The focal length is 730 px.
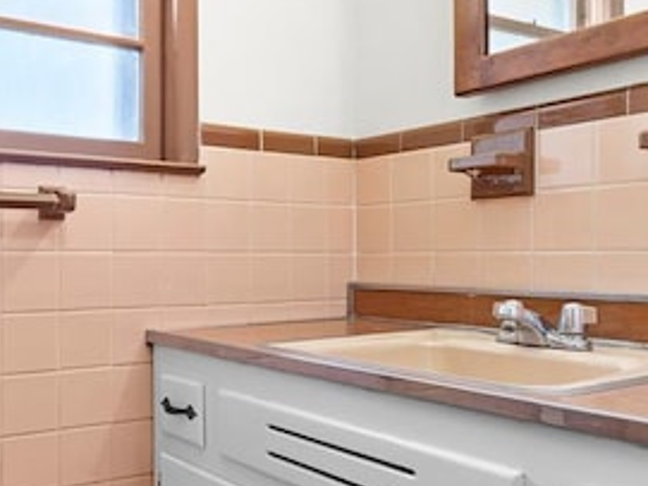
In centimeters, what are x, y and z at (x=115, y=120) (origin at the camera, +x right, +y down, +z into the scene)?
(-43, -25, 146)

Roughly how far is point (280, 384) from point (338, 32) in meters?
0.99

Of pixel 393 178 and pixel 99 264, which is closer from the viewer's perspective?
pixel 99 264

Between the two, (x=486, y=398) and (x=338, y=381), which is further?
(x=338, y=381)

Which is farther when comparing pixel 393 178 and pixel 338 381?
pixel 393 178

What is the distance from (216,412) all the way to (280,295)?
0.46 metres

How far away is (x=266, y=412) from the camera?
45.0 inches

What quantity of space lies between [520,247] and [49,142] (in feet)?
3.02

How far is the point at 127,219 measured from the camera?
1394 mm

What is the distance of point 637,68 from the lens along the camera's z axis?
138 centimetres

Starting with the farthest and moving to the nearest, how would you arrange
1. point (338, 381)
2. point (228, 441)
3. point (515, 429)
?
point (228, 441)
point (338, 381)
point (515, 429)

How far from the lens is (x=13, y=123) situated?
1284mm

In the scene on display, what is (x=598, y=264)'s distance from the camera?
1.41 meters

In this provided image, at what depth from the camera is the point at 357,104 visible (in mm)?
1842

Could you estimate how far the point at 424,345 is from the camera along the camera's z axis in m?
1.48

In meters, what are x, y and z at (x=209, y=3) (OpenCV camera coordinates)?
(-0.25, -0.51, 1.56)

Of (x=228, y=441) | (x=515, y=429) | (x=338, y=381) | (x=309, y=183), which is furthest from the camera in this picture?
(x=309, y=183)

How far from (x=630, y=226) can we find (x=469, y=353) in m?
0.33

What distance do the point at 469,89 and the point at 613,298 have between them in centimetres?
49

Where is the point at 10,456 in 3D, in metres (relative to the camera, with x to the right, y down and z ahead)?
(-0.56, 0.39, 1.22)

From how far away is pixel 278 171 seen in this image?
1668 millimetres

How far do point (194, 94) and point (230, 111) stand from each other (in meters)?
0.11

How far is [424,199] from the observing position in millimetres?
1686
